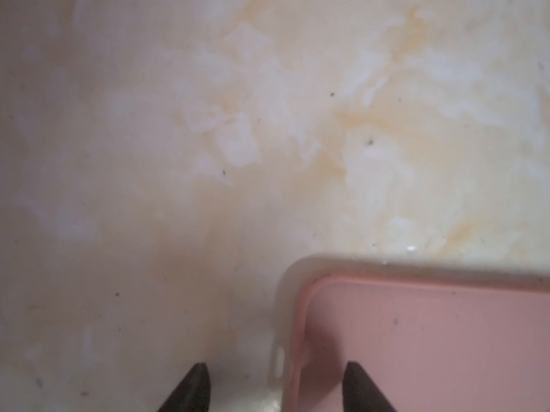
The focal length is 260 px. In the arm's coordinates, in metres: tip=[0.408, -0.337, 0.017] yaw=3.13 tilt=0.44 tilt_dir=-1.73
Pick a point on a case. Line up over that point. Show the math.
Case: pixel (462, 363)
Spot straight below the gripper: (272, 373)
Offset right in the picture ≈ 0.076 m
Offset up in the picture ≈ 0.000 m
Picture right, in the arm's axes = (cos(yaw), sin(yaw)) = (cos(3.13), sin(3.13)) = (-1.000, 0.012)
Picture up, in the arm's axes = (-sin(yaw), cos(yaw)) = (-0.012, -1.000)
Move = offset right * picture right + offset up * picture up = 0.076 * (-1.000, 0.012) + 0.000 * (-0.012, -1.000) = (-0.076, 0.001) m
Goal = tip + move = (0.408, -0.337) + (-0.076, 0.001) = (0.332, -0.336) m
Distance to move = sqrt((-0.076)^2 + 0.001^2) = 0.076 m
Lined up already (within 0.02 m)? 0.076 >= 0.02, so no
